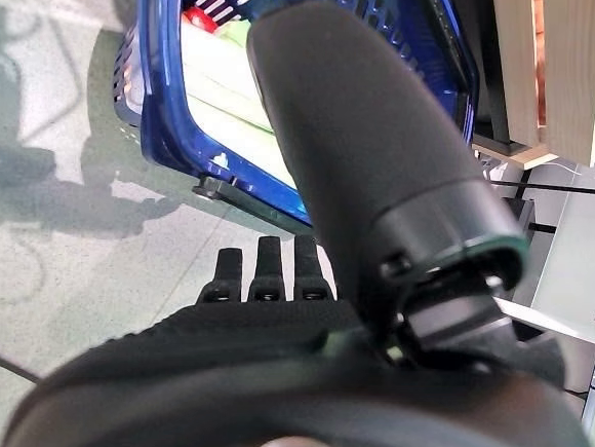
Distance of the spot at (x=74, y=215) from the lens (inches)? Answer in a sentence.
The camera is separated from the spot at (x=74, y=215) by 16.9 inches.

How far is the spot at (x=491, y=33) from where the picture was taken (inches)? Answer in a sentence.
From the viewpoint of this photo, the spot at (x=491, y=33) is 15.9 inches away.

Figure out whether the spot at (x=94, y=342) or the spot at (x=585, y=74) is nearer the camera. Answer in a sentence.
Of the spot at (x=585, y=74) and the spot at (x=94, y=342), the camera is closer to the spot at (x=585, y=74).

